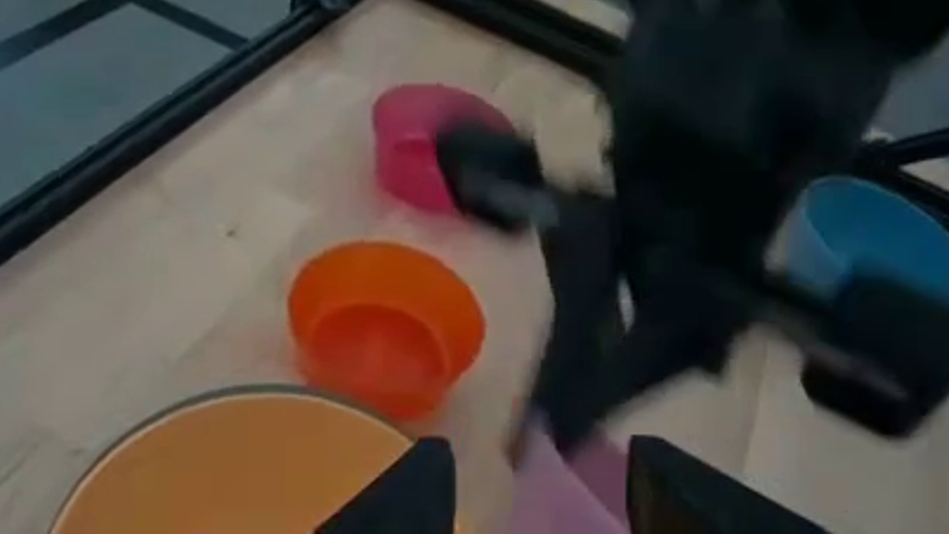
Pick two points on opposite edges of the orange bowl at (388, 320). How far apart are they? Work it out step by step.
True size: about 11.8 cm
Edges: (294, 288), (470, 361)
Size in the image = sqrt((470 - 294)^2 + (361 - 288)^2) = 191 px
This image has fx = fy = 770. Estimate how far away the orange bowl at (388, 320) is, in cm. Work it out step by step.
Distance = focal length * true size / size in the image = 770 * 11.8 / 191 = 47.6 cm
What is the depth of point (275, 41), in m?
0.658
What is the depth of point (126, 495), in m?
0.321
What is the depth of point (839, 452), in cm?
54.9
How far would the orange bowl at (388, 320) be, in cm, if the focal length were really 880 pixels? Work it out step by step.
Distance = focal length * true size / size in the image = 880 * 11.8 / 191 = 54.4 cm
